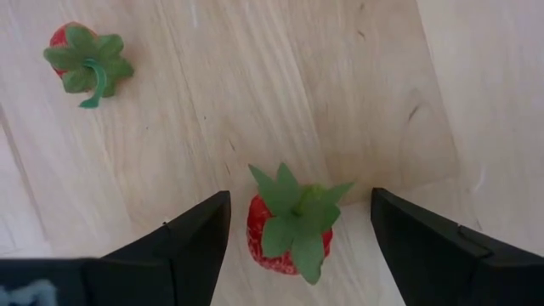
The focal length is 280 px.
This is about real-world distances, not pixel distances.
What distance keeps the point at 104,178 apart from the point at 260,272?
0.083 m

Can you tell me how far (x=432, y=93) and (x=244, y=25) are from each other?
75mm

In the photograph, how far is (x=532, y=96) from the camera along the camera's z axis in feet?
0.315

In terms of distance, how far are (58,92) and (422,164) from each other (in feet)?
0.520

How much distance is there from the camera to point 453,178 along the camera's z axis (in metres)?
0.104

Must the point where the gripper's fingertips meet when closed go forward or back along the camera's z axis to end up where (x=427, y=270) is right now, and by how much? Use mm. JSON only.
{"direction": "back", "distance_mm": 38}

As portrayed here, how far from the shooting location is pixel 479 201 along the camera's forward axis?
104 millimetres

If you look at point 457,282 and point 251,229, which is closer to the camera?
point 457,282

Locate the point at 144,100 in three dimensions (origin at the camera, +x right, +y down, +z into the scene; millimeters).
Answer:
(-55, -23, 117)

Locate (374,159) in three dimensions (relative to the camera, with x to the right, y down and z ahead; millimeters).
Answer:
(39, 2, 107)

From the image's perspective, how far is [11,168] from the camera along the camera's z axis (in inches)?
5.22

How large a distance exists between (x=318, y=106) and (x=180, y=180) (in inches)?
2.62

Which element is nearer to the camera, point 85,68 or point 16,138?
point 85,68

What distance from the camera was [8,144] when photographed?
0.131 meters

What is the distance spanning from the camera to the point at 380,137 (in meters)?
0.105

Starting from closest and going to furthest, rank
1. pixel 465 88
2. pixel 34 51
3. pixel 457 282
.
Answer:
1. pixel 457 282
2. pixel 465 88
3. pixel 34 51

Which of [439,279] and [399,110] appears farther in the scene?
[399,110]

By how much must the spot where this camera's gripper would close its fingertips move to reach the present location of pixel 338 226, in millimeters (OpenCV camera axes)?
(16, 11, 4)

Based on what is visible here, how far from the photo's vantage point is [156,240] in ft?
0.217

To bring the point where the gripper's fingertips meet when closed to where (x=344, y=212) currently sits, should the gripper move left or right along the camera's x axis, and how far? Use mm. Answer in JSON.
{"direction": "right", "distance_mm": 19}

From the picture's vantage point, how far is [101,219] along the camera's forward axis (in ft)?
0.425

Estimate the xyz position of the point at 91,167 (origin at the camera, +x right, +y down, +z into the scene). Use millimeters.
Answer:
(-84, 6, 126)

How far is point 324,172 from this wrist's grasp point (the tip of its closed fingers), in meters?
0.015

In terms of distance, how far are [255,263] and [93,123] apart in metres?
0.095

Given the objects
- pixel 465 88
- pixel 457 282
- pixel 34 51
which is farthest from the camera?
pixel 34 51

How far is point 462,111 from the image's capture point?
100 millimetres

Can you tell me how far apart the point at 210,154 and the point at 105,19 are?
0.234 ft
